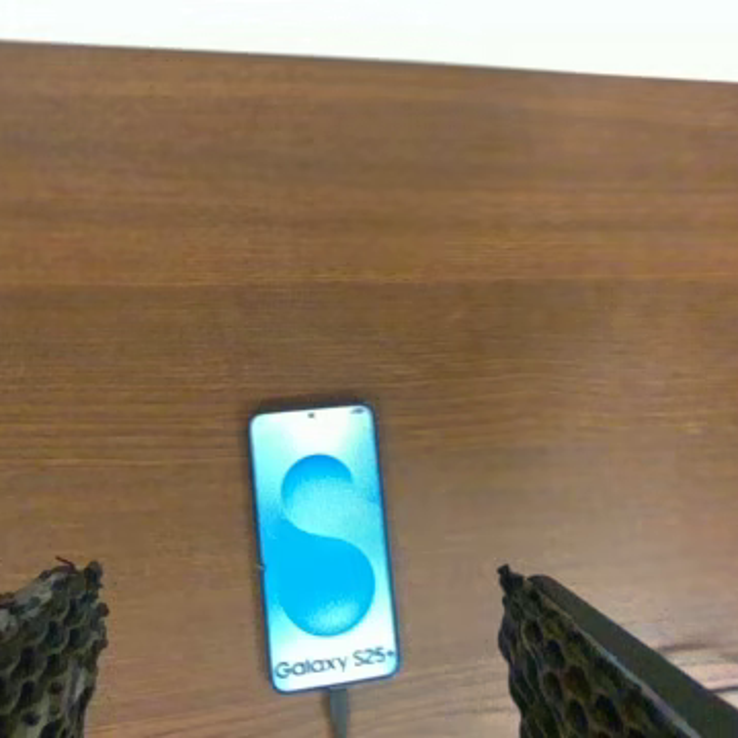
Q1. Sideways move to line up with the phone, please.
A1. 0.3cm right.

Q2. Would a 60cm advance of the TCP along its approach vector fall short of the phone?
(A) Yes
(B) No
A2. (B)

